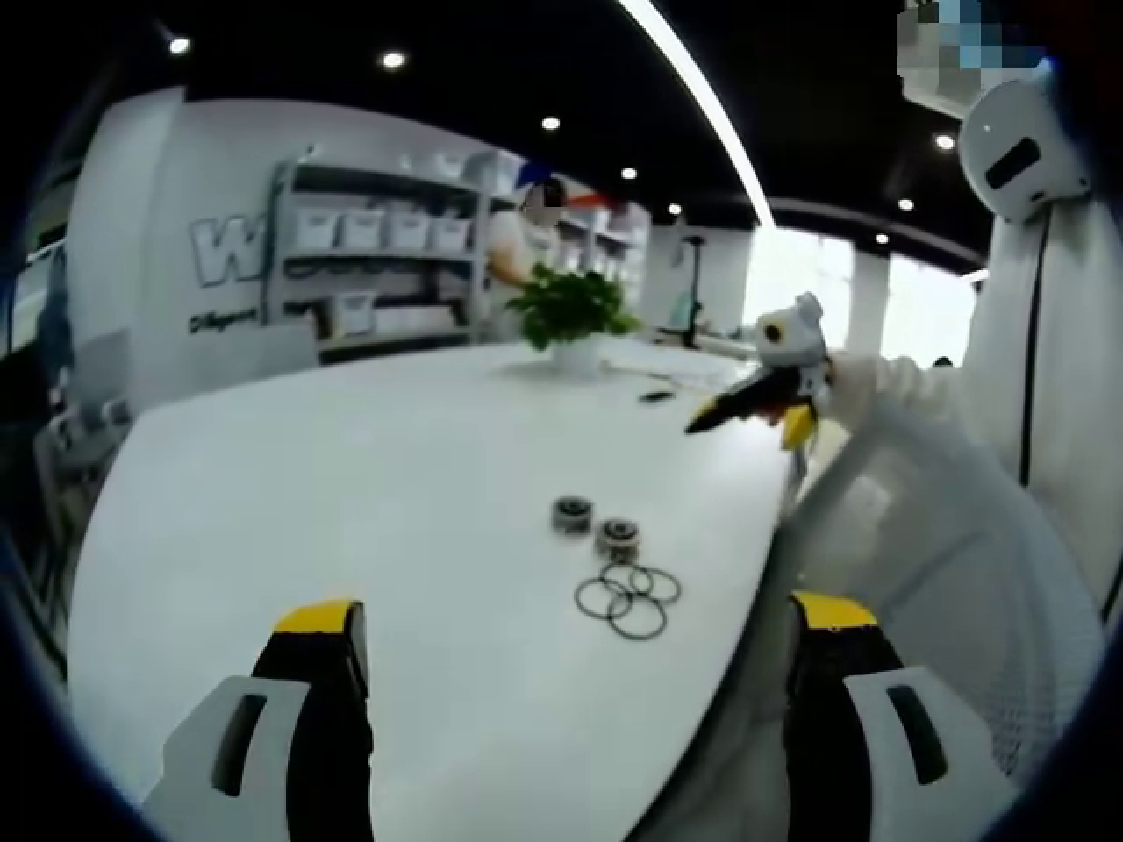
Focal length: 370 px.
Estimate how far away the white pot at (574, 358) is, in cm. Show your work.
Actual span ~ 12.6 cm
Edges: (553, 356), (599, 356)
Span in pixels = 599 - 553 = 46 px
Distance from the camera = focal length * actual span / span in pixels = 370 * 12.6 / 46 = 101.3 cm
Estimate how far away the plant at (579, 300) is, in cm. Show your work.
Actual span ~ 28.2 cm
Edges: (517, 312), (621, 292)
Span in pixels = sqrt((621 - 517)**2 + (312 - 292)**2) = 106 px
Distance from the camera = focal length * actual span / span in pixels = 370 * 28.2 / 106 = 98.4 cm
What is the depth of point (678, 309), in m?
2.25
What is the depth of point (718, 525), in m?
0.37
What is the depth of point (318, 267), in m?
1.94
